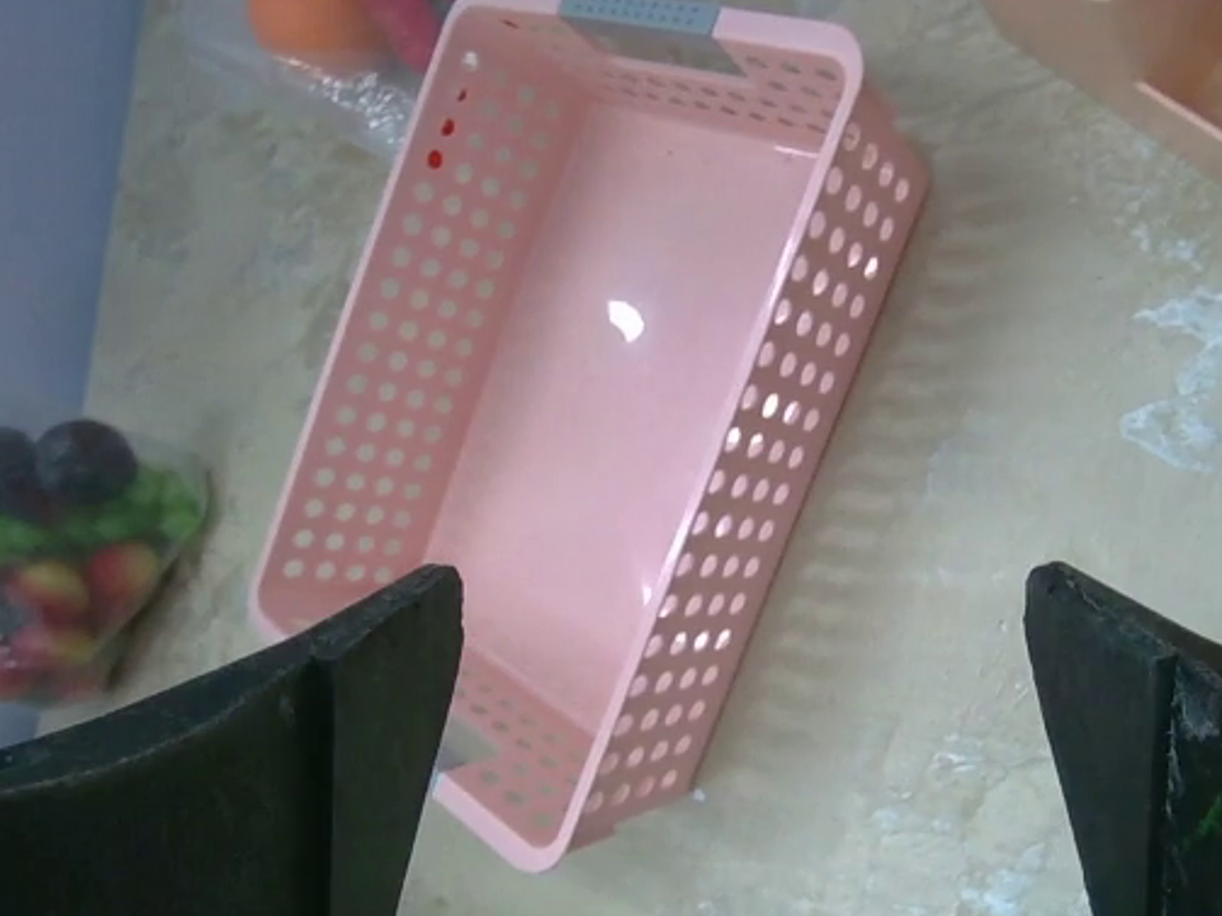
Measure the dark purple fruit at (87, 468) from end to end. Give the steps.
Real size: about 4.9 cm
Edges: (87, 421), (87, 504)
Size in the image = 504 - 421 = 83 px
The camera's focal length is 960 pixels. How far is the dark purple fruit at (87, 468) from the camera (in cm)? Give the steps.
Distance = focal length * real size / size in the image = 960 * 4.9 / 83 = 56.7 cm
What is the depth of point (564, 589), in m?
0.435
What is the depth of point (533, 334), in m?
0.465
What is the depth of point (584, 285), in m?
0.451
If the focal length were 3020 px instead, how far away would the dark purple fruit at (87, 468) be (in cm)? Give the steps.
Distance = focal length * real size / size in the image = 3020 * 4.9 / 83 = 178.3 cm
